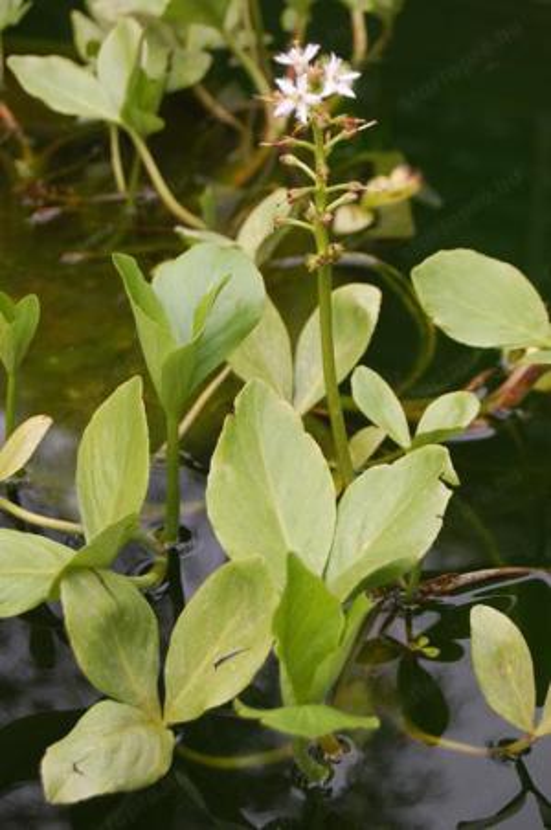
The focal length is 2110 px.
I'd like the distance from the camera to the green stem at <326, 318>. I need it in metres. No need to be exact.
=> 0.75 m
For this image, determine the depth of the flower cluster at <311, 81>. I need it in metres. No need to be exact.
=> 0.71 m
Find the distance between the green leaf at <270, 485> and the camera. I need it in metres. No need to be exact.
=> 0.72 m
Compute the depth of the surface at <550, 461> in camera coordinates. I need it in metres. No need to be exact.
=> 0.89 m
Find the depth of the white flower at <296, 98>. I need it in metres. No need to be exact.
=> 0.71 m
In this image, is the surface at <471, 507> over 0.6 m away from the camera? (Y/N)
=> Y
Estimate how far from the lens the surface at <232, 505> is. I need it in metres. No need to be exact.
=> 0.72 m
For this image, determine the depth of the surface at <213, 597>. I need it in metres. No need to be exact.
=> 0.69 m
